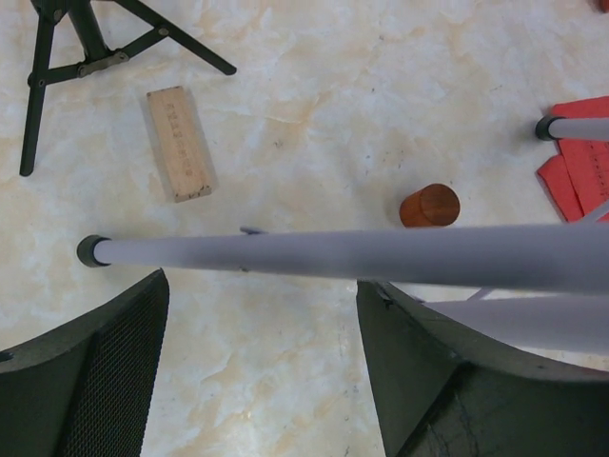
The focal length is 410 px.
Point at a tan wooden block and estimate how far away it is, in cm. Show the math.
Pixel: (178, 142)
Endpoints: (164, 90), (195, 197)
Size in pixels = √((195 − 164)² + (197 − 90)²) = 111 px
Real size ≈ 7.6 cm
Depth = focal length × real size ÷ size in pixels = 410 × 7.6 ÷ 111 = 28.1 cm
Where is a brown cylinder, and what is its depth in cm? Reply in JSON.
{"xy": [430, 204], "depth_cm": 26.7}
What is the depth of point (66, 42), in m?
0.288
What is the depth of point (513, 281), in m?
0.083
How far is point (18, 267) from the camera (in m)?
0.255
